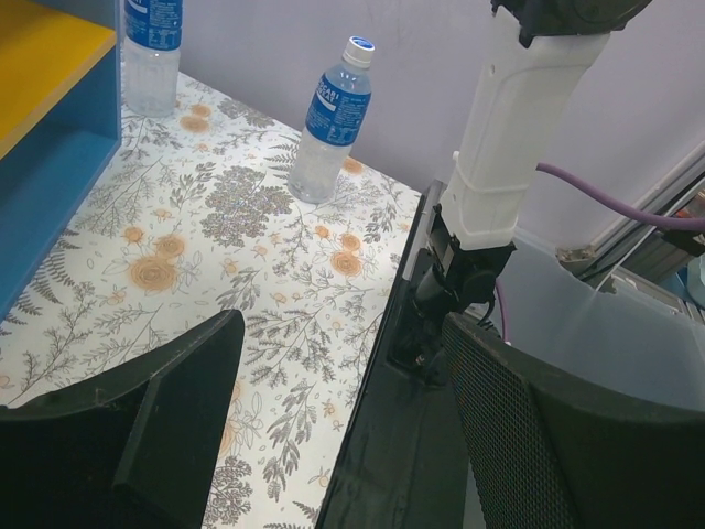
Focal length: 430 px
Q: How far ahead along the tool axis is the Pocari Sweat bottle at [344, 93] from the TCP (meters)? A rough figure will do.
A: 0.37 meters.
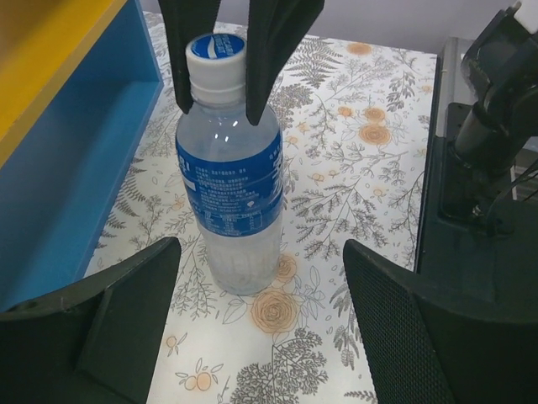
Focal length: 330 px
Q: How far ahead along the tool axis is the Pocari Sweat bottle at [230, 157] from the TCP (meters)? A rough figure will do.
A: 0.04 meters.
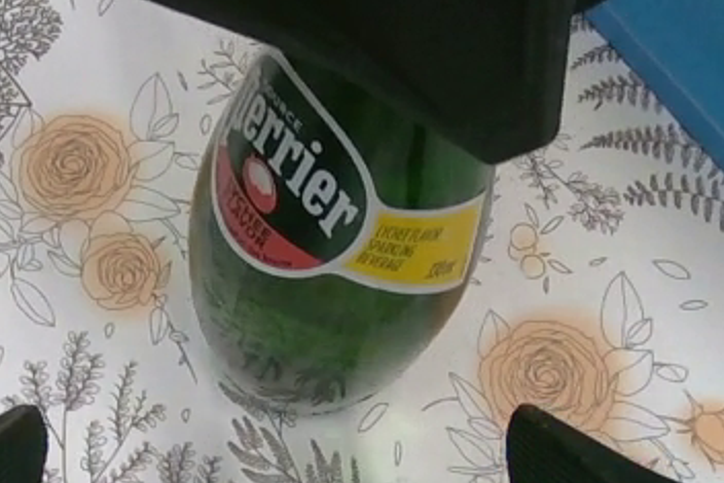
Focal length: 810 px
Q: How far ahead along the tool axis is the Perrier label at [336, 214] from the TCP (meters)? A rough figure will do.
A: 0.02 meters.
